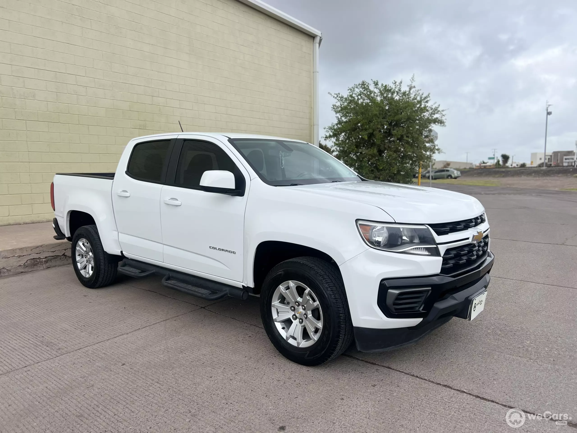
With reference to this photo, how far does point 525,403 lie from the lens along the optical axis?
8.95 feet

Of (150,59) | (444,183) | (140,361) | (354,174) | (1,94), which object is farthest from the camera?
(444,183)

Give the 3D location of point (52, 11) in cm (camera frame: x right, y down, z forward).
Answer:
(-489, -425, 856)

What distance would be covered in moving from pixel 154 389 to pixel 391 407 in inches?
65.1

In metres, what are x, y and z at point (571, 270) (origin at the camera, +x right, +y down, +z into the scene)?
(4.06, 0.78, 5.94)

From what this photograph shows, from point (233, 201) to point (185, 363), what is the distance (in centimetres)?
140

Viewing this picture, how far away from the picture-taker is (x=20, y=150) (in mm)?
8484

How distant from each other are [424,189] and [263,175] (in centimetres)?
159

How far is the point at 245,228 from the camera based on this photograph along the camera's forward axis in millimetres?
3539

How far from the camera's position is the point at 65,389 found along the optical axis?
300 centimetres

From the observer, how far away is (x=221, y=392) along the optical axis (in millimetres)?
2920

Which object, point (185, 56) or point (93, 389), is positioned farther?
point (185, 56)

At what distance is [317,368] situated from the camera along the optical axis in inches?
129

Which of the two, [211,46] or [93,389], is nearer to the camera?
[93,389]

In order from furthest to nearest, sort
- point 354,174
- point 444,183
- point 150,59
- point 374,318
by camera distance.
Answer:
point 444,183 > point 150,59 > point 354,174 > point 374,318

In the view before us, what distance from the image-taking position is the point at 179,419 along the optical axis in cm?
262

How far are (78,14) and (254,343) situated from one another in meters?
8.68

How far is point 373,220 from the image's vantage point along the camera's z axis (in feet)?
9.41

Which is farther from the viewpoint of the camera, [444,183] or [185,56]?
[444,183]

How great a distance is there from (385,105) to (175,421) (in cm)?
1173

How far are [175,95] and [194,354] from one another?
8.82 meters

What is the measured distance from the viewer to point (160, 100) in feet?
34.7

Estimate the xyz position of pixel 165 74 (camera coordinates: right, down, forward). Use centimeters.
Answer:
(-315, -365, 1061)
